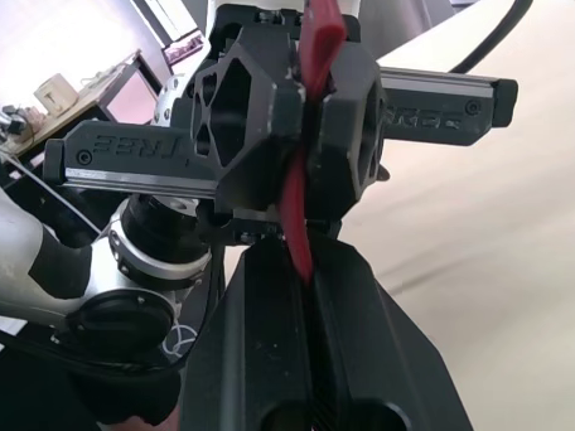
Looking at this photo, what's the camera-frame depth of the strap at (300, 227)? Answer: 7.6 cm from the camera.
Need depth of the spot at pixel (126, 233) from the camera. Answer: The depth is 29.2 cm.
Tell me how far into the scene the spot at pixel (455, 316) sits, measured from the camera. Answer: The depth is 29.2 cm.
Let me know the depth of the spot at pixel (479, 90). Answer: It's 13.5 cm away.
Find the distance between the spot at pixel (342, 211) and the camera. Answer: Somewhere near 7.9 cm.
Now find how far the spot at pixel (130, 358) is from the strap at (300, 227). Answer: Roughly 28.8 cm.
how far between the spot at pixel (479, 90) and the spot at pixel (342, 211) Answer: They're about 7.7 cm apart.
